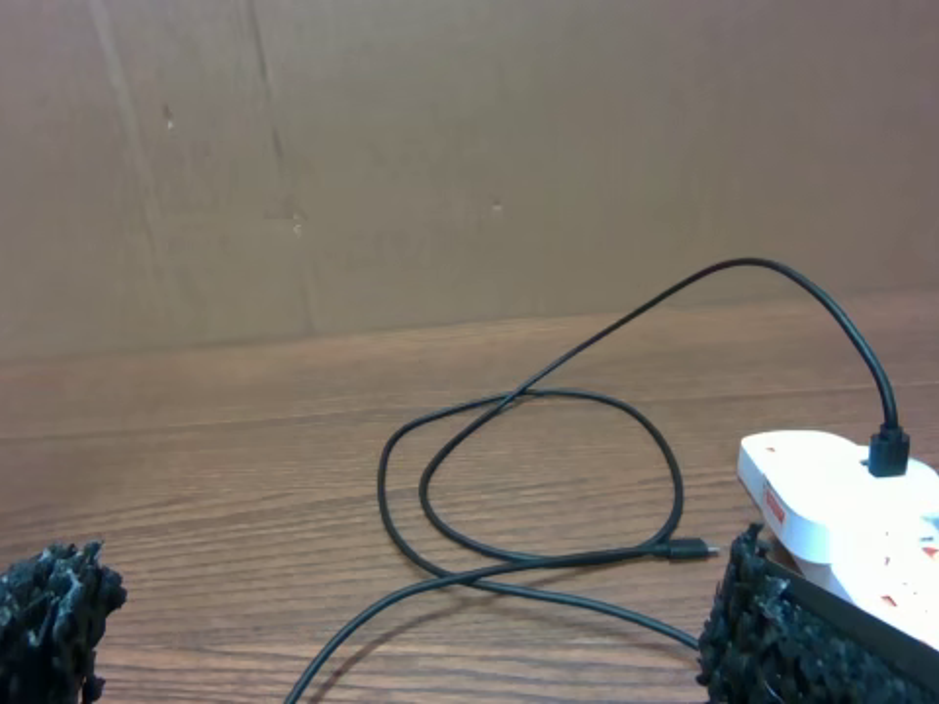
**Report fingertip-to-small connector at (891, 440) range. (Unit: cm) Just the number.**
27.4

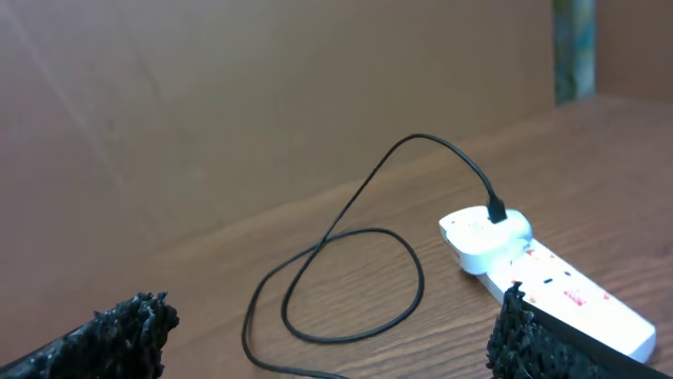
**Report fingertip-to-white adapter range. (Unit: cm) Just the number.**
24.7

